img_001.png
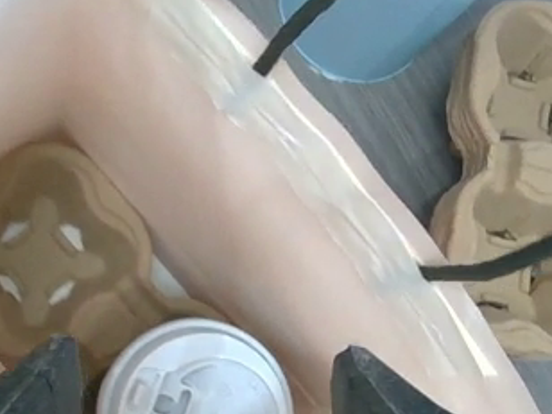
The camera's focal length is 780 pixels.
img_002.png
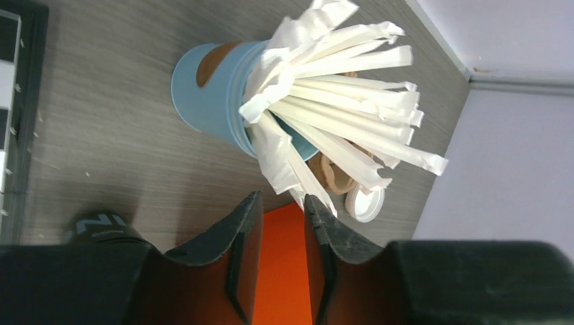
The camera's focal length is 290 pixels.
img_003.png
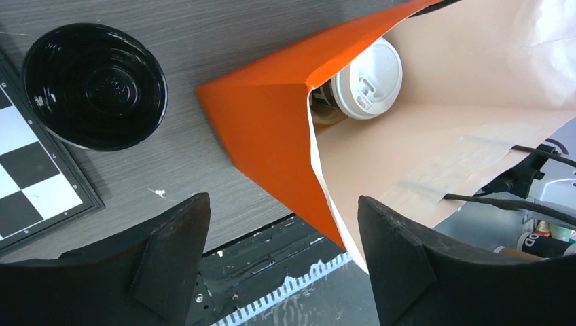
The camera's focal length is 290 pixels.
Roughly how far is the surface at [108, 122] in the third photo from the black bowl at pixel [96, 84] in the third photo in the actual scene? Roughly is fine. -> 4 centimetres.
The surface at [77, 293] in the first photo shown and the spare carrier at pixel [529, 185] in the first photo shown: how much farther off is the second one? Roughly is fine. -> 10 centimetres.
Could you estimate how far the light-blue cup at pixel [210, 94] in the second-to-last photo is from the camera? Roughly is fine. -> 25 centimetres.
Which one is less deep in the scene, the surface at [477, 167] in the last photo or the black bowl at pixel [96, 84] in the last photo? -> The surface at [477, 167] in the last photo.
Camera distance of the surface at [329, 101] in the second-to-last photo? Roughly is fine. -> 26 centimetres.
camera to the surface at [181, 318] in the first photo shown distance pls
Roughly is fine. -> 39 centimetres.
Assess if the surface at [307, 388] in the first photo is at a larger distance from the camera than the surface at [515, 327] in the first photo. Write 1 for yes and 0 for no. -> 0
